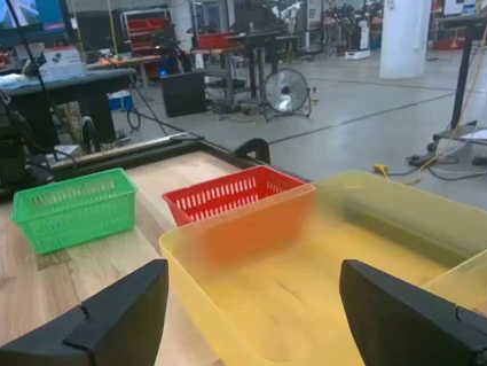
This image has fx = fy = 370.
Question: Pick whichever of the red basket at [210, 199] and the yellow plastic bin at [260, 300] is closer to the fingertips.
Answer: the yellow plastic bin

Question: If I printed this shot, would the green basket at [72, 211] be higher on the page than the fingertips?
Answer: yes

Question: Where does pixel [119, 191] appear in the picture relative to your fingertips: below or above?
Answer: above

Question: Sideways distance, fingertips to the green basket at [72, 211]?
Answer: 19.4 centimetres left

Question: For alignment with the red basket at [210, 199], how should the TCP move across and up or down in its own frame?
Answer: 2.4 centimetres left, 10.2 centimetres down

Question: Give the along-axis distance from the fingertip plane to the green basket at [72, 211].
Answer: 33.4 centimetres

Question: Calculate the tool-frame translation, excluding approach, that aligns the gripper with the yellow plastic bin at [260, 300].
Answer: 2.7 centimetres right, 14.7 centimetres down

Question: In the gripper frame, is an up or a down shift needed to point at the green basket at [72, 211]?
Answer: down

